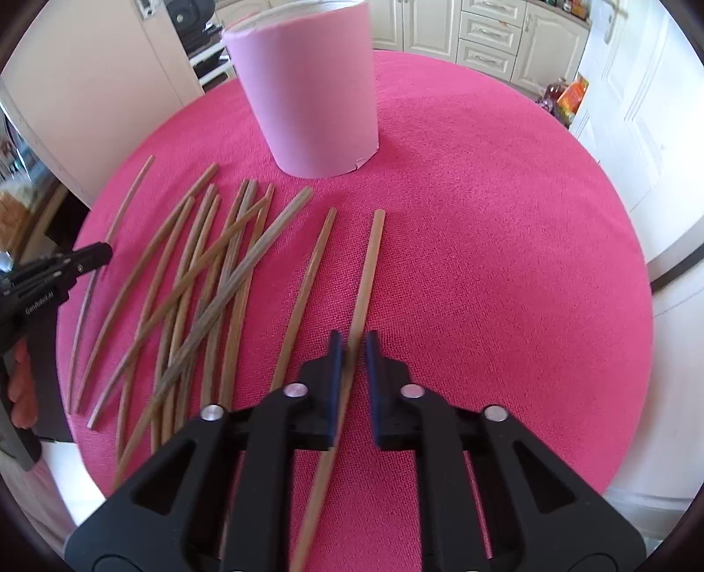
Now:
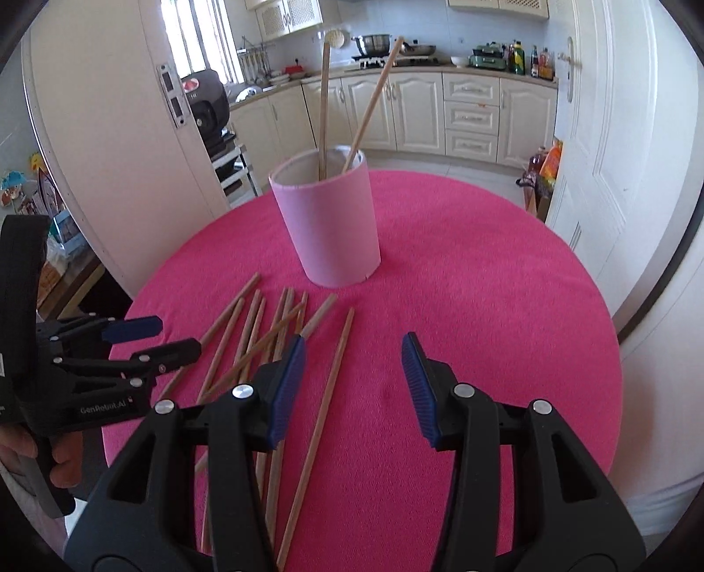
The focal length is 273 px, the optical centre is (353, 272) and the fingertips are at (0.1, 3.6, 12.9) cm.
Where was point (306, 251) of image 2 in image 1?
[273, 126]
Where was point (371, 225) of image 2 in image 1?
[367, 95]
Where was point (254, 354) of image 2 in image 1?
[198, 271]
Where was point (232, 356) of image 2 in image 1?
[173, 275]
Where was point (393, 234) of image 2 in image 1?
[398, 116]
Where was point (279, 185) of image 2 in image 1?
[232, 34]
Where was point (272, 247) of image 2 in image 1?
[239, 131]
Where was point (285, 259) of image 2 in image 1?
[252, 144]
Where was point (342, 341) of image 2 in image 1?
[317, 256]
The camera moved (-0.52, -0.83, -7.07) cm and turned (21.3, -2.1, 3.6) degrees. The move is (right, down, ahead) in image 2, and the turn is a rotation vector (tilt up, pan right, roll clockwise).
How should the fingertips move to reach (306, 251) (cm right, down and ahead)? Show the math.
Match in image 1: (273, 126)
Lens distortion: too large to triangulate
Depth by eye ≈ 23.8 cm
Right of the camera = (x − centre x) × depth / focal length = (306 − 353) × 23.8 / 273 = -4.1 cm
Down from the camera = (y − centre y) × depth / focal length = (251 − 272) × 23.8 / 273 = -1.8 cm
From the fingertips = (right, down, depth) − fingertips = (-4.1, -1.8, 23.8) − (0.1, 3.6, 12.9) = (-4.2, -5.4, 10.9) cm
Is that point where the fingertips would close? no
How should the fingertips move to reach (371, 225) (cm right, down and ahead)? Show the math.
Match in image 1: (367, 95)
Lens distortion: too large to triangulate
Depth by eye ≈ 23.1 cm
Right of the camera = (x − centre x) × depth / focal length = (371 − 353) × 23.1 / 273 = 1.5 cm
Down from the camera = (y − centre y) × depth / focal length = (225 − 272) × 23.1 / 273 = -4.0 cm
From the fingertips = (right, down, depth) − fingertips = (1.5, -4.0, 23.1) − (0.1, 3.6, 12.9) = (1.4, -7.6, 10.2) cm
Is that point where the fingertips would close? no
